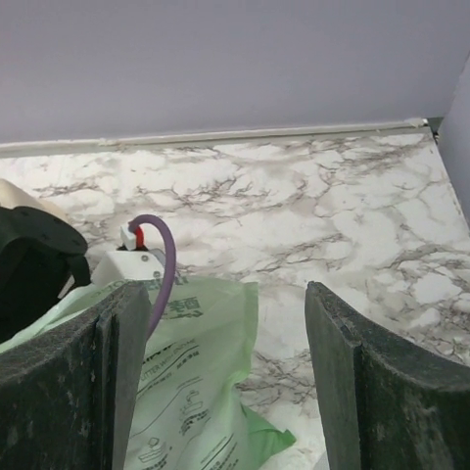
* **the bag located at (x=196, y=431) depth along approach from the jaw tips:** 0.020 metres.
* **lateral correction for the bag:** 0.031 metres left.
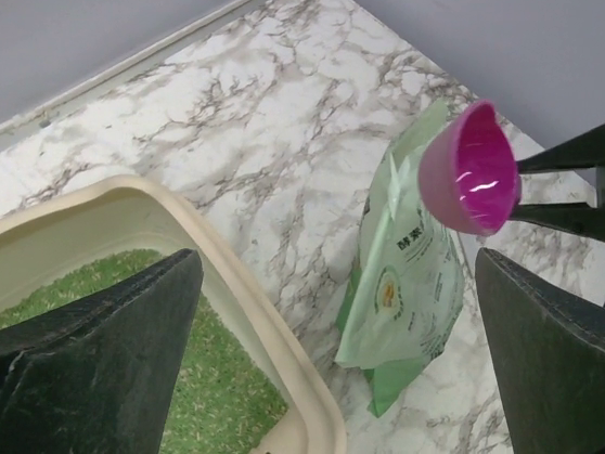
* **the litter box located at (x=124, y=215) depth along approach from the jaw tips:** 0.219 metres.
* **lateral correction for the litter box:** 0.235 metres left.
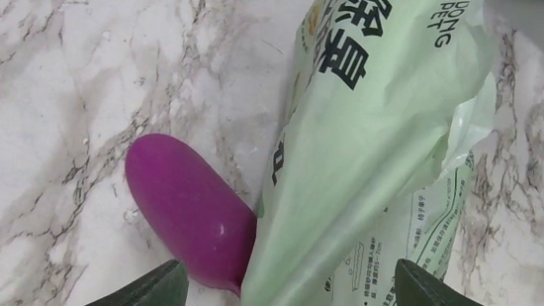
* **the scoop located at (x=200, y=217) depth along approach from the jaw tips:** 0.091 metres.
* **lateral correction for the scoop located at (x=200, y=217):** 0.061 metres left.
